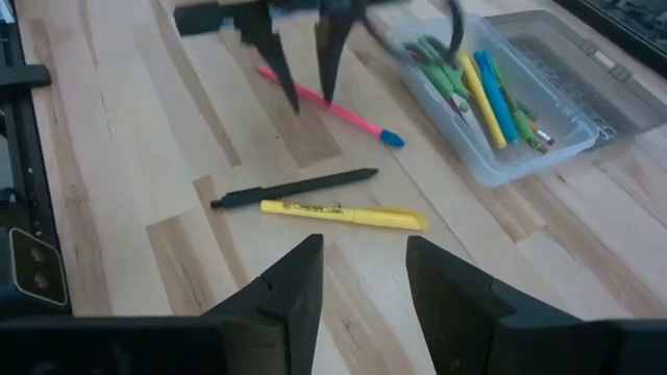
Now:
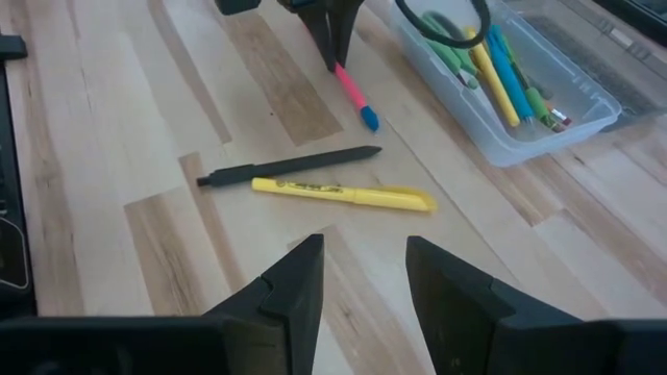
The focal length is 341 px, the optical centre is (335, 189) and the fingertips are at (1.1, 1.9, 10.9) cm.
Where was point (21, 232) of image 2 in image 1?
[57, 252]
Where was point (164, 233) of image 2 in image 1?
[182, 253]
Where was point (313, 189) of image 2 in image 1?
[316, 210]
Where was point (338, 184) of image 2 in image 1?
[338, 205]
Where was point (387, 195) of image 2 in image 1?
[383, 215]
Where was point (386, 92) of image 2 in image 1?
[384, 115]
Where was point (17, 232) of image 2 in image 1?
[54, 253]
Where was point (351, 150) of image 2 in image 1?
[351, 172]
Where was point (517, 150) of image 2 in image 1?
[502, 173]
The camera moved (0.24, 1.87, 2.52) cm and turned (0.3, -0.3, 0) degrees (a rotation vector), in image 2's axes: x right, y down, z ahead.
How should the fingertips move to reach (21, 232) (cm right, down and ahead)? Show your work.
Same point in image 1: (57, 252)
Lens distortion: small
Without the rotation = (57, 252) rotated by (-0.3, 0.3, 0) degrees = (60, 254)
Parallax in x = 60 - 21 = 39 px
Pixels from centre = 60 - 335 = -275 px
Depth = (focal length · move right - pixels from centre · move ahead) / parallax = (341 · 0.24 - (-275) · 2.52) / 39 = (81.84 - (-693)) / 39 = 774.84 / 39 = 19.9 cm
Right of the camera ≈ -18.6 cm
Down from the camera ≈ 2.5 cm
From the fingertips = (right, down, depth) - fingertips = (-18.6, 2.5, 19.9) - (1.1, 1.9, 10.9) = (-19.7, 0.6, 9.0) cm
Between the fingers? no
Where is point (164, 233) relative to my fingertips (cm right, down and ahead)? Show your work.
Same point in image 1: (182, 253)
Lens distortion: small
Without the rotation = (182, 253) rotated by (-0.3, 0.3, 0) degrees = (184, 255)
Parallax in y = 255 - 233 = 22 px
Pixels from centre = 255 - 189 = 66 px
Depth = (focal length · move down - pixels from centre · move ahead) / parallax = (341 · 1.87 - 66 · 2.52) / 22 = (637.67 - 166.32) / 22 = 471.35 / 22 = 21.4 cm
Right of the camera = (x - centre x) · depth / focal length = (164 - 335) · 21.4 / 341 = -10.7 cm
Down from the camera = (y - centre y) · depth / focal length = (233 - 189) · 21.4 / 341 = 2.8 cm
From the fingertips = (right, down, depth) - fingertips = (-10.7, 2.8, 21.4) - (1.1, 1.9, 10.9) = (-11.8, 0.9, 10.5) cm
Between the fingers? no
